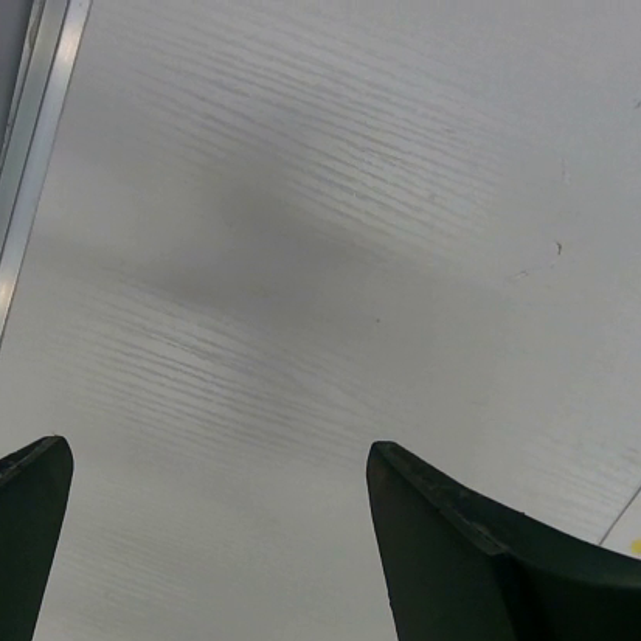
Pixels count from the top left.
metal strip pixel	column 6, row 264
